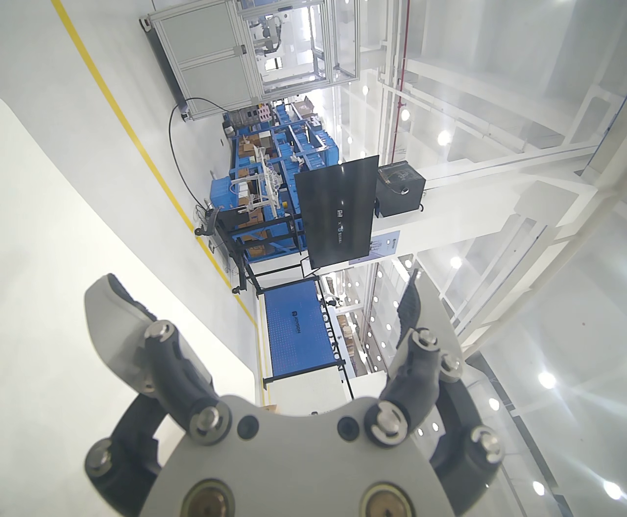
Need depth of the spot at pixel (470, 232) from the camera. In metres, please. Tell me briefly.
Roughly 3.87 m from the viewpoint.
Is it the spot at pixel (100, 244) or the spot at pixel (419, 105) that's farther from the camera? Tell me briefly.
The spot at pixel (419, 105) lies farther out.
Camera-to-spot at pixel (448, 135) range? In metres, please. Tell me briefly.
I'd estimate 4.38 m.
What is the distance between the camera and the spot at pixel (470, 56)? In metres, please. Tell me briefly.
It's roughly 3.69 m from the lens.
